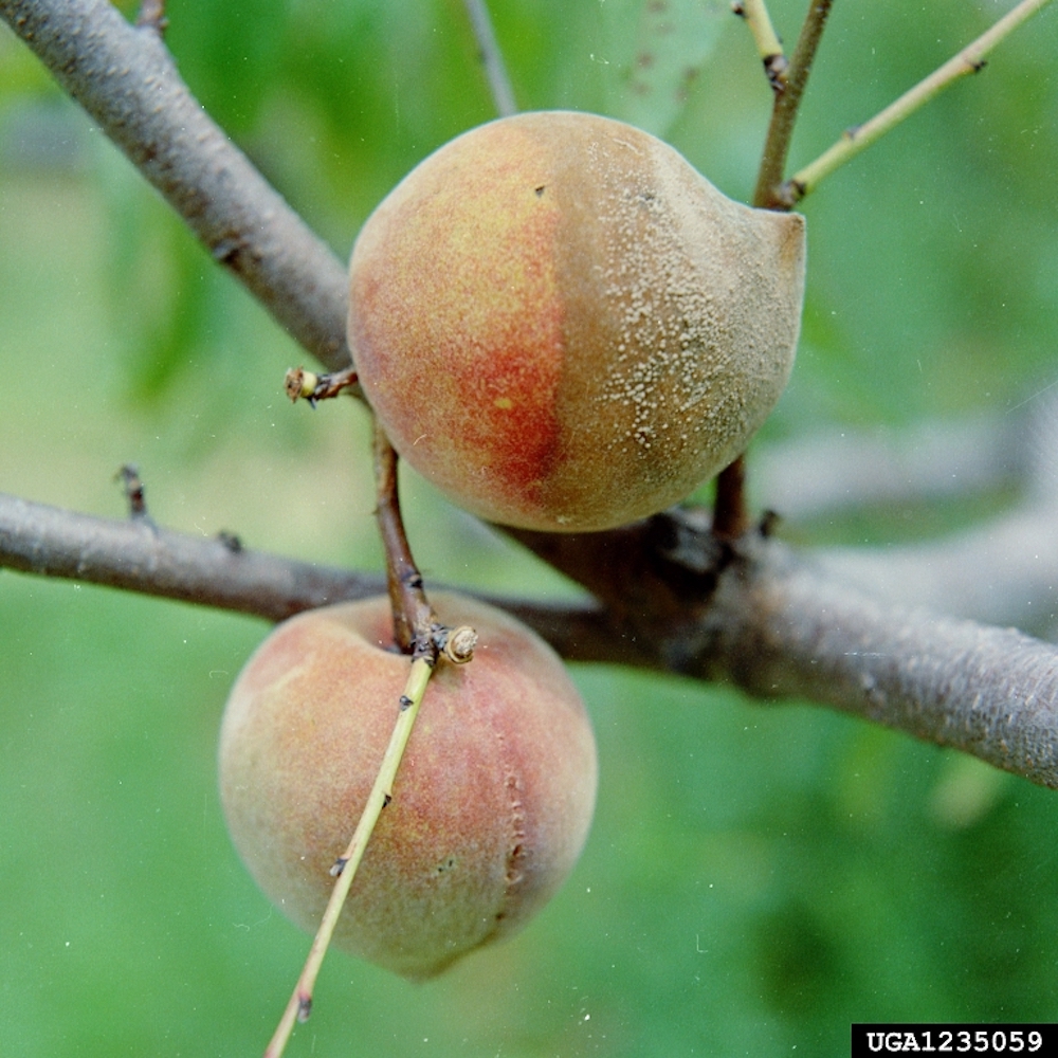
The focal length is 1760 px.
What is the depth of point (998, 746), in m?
0.256
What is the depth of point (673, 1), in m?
0.286
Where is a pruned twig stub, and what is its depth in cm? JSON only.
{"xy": [320, 384], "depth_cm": 26.3}
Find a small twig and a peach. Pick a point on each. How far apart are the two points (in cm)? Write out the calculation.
Small twig: pixel (400, 557), depth ≈ 26.8 cm
Peach: pixel (571, 322), depth ≈ 23.9 cm
Difference across the image ≈ 4.1 cm
Depth difference = 26.8 - 23.9 = 2.9 cm
Distance = √(difference across the image² + depth difference²) = √(4.1² + 2.9²) = 5.0 cm
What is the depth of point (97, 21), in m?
0.281
